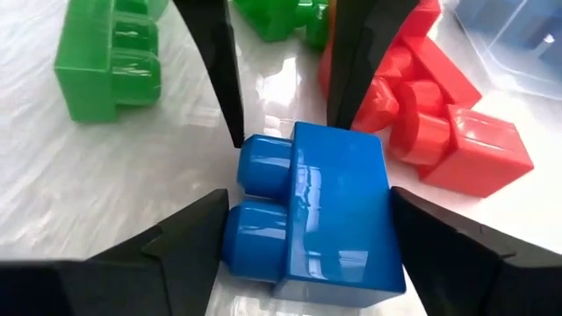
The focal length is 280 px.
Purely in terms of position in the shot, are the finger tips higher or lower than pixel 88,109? Lower.
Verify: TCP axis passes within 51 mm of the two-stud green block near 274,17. No.
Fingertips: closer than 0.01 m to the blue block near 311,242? No.
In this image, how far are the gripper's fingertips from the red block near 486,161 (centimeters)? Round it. ~9 cm.
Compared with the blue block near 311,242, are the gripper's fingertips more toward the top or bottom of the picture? Top.
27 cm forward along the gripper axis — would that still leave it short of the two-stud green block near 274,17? No.
